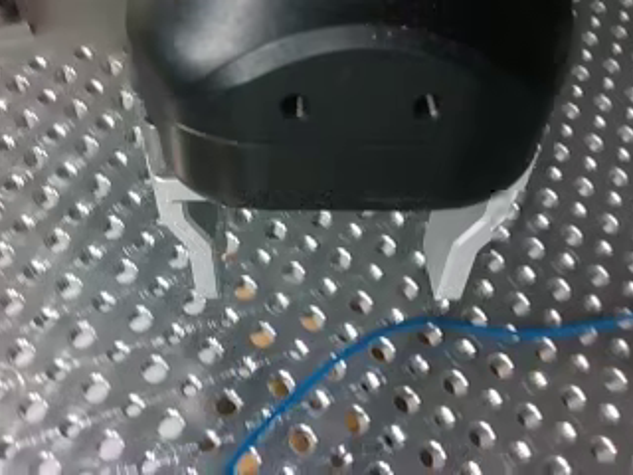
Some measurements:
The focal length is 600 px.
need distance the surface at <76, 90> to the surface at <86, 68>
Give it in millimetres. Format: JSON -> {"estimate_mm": 13}
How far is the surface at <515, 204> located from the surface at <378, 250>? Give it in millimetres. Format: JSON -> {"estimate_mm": 68}
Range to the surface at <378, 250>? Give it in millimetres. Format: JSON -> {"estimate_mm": 243}
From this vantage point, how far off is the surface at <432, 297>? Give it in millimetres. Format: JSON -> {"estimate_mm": 237}
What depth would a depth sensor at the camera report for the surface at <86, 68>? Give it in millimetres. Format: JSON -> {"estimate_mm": 263}
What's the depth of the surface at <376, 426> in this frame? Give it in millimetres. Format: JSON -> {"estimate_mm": 209}
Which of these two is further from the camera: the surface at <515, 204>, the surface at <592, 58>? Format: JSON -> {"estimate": "surface at <592, 58>"}
